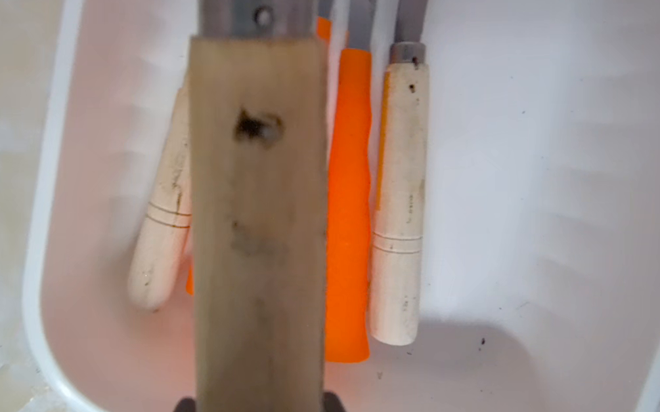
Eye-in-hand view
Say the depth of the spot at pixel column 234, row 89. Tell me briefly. The spot at pixel column 234, row 89 lies at roughly 2.3 in from the camera.
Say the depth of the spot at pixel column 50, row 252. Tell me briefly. The spot at pixel column 50, row 252 lies at roughly 6.4 in from the camera.
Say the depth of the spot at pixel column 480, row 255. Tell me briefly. The spot at pixel column 480, row 255 lies at roughly 9.8 in from the camera.
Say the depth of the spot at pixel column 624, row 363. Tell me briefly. The spot at pixel column 624, row 363 lies at roughly 8.1 in from the camera.
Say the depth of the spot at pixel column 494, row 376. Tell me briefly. The spot at pixel column 494, row 376 lies at roughly 9.8 in from the camera.
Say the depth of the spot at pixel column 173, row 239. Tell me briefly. The spot at pixel column 173, row 239 lies at roughly 8.2 in from the camera.
